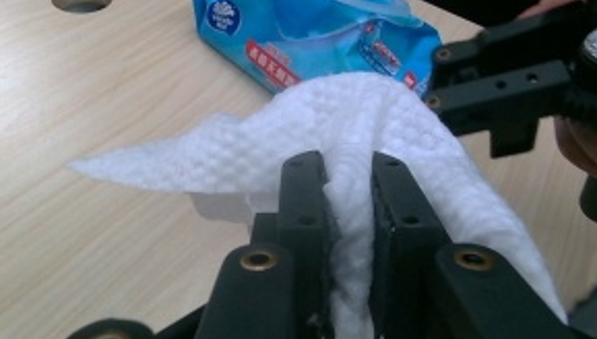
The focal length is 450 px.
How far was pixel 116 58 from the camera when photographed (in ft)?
1.129

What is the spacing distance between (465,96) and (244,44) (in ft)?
0.698

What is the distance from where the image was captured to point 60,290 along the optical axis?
22.4 cm

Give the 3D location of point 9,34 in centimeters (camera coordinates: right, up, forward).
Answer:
(-22.4, 10.5, 34.3)

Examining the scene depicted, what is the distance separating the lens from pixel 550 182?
0.330m

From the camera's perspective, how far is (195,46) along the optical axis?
1.212 ft

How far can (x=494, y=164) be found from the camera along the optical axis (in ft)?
1.094

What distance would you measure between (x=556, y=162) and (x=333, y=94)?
28.8 centimetres

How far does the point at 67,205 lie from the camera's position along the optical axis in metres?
0.256

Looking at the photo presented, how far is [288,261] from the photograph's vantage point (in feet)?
0.220

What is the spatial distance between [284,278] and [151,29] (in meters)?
0.360

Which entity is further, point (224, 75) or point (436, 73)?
point (224, 75)

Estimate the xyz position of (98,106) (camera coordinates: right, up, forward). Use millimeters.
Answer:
(-139, 44, 309)

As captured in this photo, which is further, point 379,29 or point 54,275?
point 379,29

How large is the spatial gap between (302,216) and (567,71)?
0.125m

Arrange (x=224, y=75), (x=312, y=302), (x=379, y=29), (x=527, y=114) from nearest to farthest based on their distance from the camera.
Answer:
(x=312, y=302) < (x=527, y=114) < (x=379, y=29) < (x=224, y=75)

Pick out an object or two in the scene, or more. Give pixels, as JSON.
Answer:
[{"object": "white wipe", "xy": [346, 125]}]

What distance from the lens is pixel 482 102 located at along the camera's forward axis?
15.5cm
